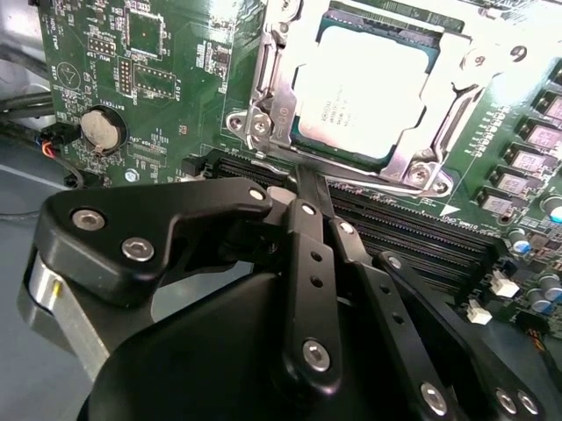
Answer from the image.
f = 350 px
The depth of the surface at (370, 215) is 16 cm.
Between the surface at (257, 42) and the surface at (262, 226), the one that lies farther from the camera is the surface at (257, 42).
The actual distance between the surface at (461, 110) and the surface at (257, 42) is close to 8 cm.
The surface at (306, 193) appears at a camera distance of 13 cm.
